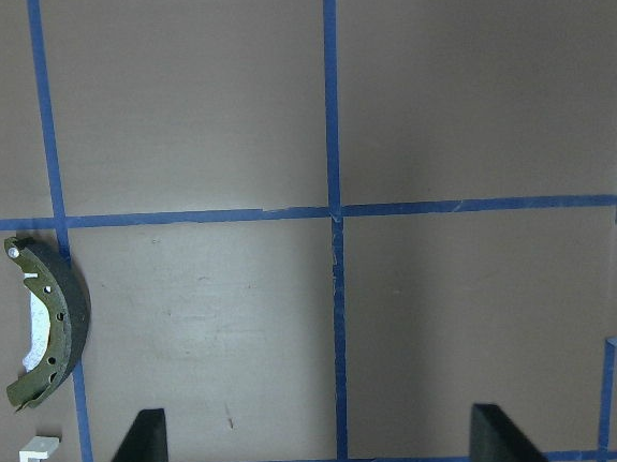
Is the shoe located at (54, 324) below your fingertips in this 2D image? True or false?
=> false
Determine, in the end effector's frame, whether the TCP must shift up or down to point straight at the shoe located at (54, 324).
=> down
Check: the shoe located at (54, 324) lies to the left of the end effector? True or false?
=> true
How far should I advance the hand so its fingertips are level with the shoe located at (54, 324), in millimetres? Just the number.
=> 262
